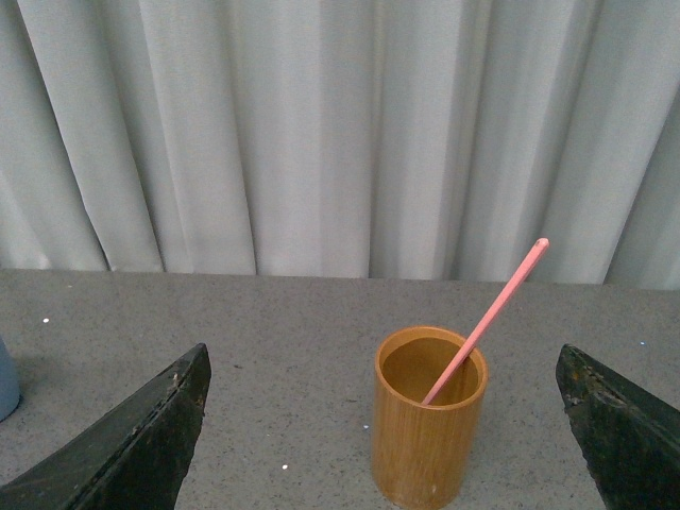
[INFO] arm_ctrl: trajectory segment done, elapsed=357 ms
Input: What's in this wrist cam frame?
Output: Two dark gripper fingers on a grey speckled surface with a brown-orange cylindrical container holding a pink stick, a blue object at the left edge, and a pale curtain behind.
Input: Where along the depth axis is the tan-orange holder near (429, 415), counting from the camera in centimeters? No need to be exact.
Output: 28 centimeters
Input: How much depth separates the spot at pixel (322, 404) from the spot at pixel (125, 83) in centimeters? No need to be exact.
Output: 10 centimeters
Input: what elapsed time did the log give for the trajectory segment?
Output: 357 ms
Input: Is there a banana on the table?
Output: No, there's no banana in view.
Input: Give me the range from the camera to the cup near (6, 380). Use centimeters. No need to be exact.
Output: 42 centimeters
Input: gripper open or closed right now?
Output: Open
